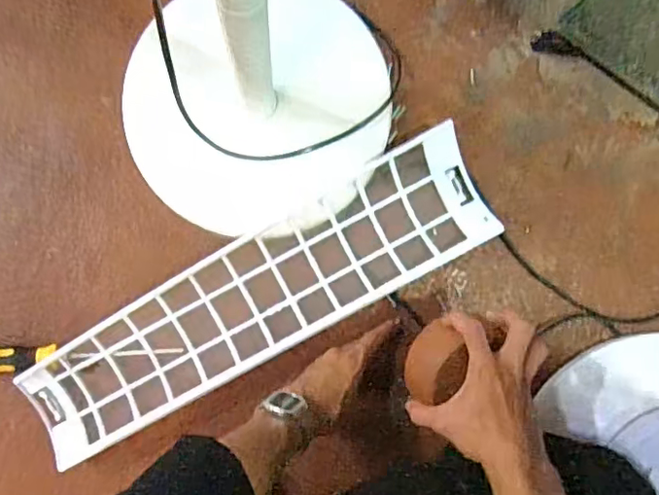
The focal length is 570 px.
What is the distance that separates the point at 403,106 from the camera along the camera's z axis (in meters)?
0.648

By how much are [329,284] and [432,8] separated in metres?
0.329

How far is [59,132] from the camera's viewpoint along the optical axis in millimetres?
628

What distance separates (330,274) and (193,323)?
0.525ft

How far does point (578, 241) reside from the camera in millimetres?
669

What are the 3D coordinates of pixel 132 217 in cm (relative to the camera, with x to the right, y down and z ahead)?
(-22.0, -3.4, 62.8)

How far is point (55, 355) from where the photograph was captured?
0.589m

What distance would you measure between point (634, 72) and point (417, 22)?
0.827 ft

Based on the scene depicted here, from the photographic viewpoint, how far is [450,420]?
504 mm

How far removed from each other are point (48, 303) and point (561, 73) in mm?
638

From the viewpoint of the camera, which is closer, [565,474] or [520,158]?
[565,474]

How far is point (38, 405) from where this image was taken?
59.4 centimetres

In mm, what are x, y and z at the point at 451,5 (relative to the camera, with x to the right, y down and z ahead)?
(135, -270, 657)

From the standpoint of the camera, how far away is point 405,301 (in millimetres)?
644

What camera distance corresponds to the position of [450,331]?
1.704ft

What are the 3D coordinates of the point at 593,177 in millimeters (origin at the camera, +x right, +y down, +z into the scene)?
(299, -79, 673)

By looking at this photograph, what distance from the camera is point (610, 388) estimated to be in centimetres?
62.2

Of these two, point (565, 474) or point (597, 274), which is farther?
point (597, 274)

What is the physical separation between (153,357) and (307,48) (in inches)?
14.72

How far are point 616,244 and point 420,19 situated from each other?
1.106ft
